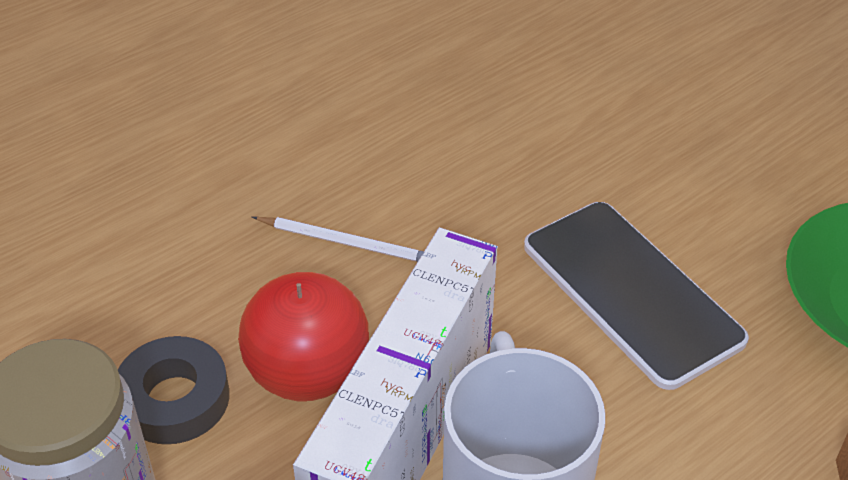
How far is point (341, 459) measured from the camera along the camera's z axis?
0.601 meters

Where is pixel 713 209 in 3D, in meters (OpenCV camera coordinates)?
(0.203, -0.021, 0.853)

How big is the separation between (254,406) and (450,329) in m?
0.149

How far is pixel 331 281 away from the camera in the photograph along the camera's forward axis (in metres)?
0.718

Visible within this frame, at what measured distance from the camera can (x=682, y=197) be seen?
86.2cm

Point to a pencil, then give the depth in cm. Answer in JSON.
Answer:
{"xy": [342, 238], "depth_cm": 82.3}

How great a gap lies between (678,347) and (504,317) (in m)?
0.111

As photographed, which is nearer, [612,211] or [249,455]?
[249,455]

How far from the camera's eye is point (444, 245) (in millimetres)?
701

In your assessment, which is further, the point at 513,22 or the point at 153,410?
the point at 513,22

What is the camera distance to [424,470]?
70.2 cm

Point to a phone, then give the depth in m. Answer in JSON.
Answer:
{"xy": [636, 295], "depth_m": 0.787}

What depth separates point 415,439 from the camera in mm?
660

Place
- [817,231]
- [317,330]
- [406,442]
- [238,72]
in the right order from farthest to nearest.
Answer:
1. [238,72]
2. [817,231]
3. [317,330]
4. [406,442]

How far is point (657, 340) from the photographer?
0.761 m

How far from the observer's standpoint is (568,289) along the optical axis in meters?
0.792

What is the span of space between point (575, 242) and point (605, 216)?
0.034 m

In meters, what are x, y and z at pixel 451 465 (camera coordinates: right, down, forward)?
(0.014, 0.115, 0.619)

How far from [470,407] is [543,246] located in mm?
189
